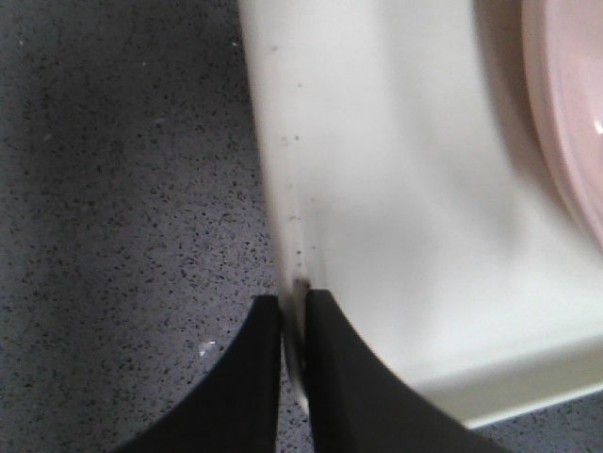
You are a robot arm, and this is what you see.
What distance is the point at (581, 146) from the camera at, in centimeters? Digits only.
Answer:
15.5
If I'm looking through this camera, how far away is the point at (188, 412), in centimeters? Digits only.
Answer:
6.8
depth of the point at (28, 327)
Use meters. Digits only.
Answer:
0.229
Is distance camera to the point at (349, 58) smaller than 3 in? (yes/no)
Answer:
no
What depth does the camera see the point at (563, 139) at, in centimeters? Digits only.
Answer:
15.5
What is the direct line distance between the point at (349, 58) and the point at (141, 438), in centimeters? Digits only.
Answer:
12.4
